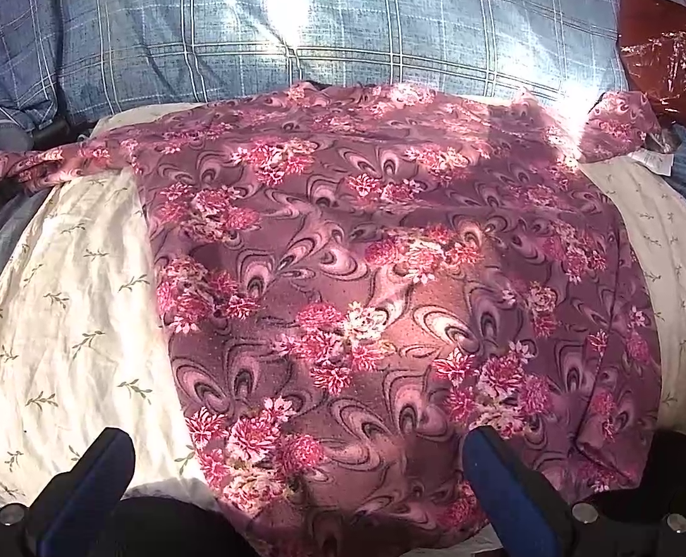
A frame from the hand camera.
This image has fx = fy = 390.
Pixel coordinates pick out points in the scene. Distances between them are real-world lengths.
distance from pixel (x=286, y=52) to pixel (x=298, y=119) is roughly 0.171 meters
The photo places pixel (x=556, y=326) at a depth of 0.232 meters.
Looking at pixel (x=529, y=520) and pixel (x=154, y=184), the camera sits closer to pixel (x=529, y=520).
